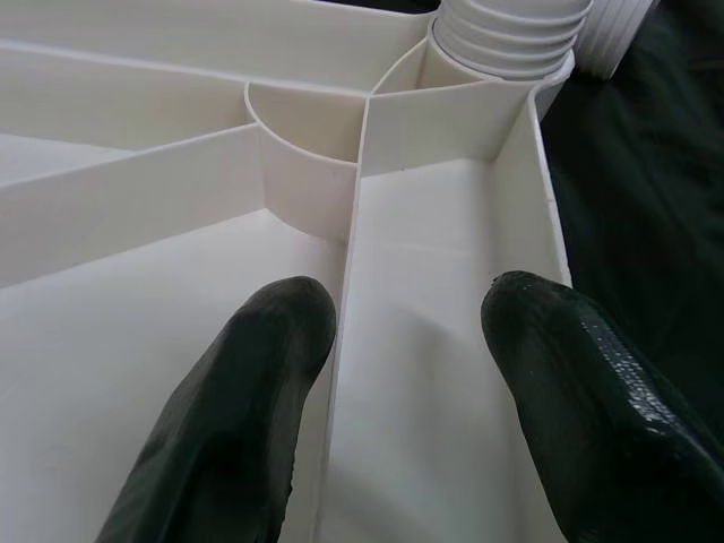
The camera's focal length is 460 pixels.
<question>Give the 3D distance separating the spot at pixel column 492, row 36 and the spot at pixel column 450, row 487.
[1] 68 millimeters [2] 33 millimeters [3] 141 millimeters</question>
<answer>[3] 141 millimeters</answer>
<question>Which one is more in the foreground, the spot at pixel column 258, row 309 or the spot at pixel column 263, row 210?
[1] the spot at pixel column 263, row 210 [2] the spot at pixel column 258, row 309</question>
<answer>[2] the spot at pixel column 258, row 309</answer>
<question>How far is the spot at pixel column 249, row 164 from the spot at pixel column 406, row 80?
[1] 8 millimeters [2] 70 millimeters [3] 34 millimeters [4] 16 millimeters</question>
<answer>[2] 70 millimeters</answer>
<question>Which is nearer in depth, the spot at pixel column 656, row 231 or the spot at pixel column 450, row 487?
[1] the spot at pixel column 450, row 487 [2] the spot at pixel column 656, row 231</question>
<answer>[1] the spot at pixel column 450, row 487</answer>
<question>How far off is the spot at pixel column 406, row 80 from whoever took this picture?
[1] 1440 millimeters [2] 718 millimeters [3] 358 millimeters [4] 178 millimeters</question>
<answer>[4] 178 millimeters</answer>
